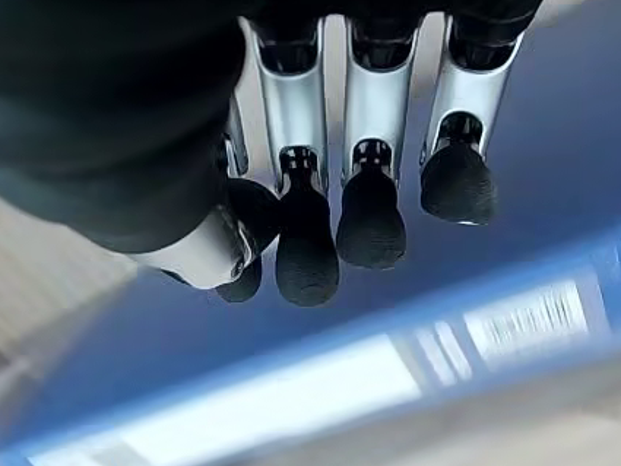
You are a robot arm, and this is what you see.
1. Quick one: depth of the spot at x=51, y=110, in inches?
About 2.0 inches.
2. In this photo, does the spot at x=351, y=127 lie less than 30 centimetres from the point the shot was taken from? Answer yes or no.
Yes.
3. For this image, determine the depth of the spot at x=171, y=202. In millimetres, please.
About 69 millimetres.
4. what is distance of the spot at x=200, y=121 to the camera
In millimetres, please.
About 64 millimetres.
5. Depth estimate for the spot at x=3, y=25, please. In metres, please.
About 0.043 metres.
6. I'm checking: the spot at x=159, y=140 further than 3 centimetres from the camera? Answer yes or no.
Yes.
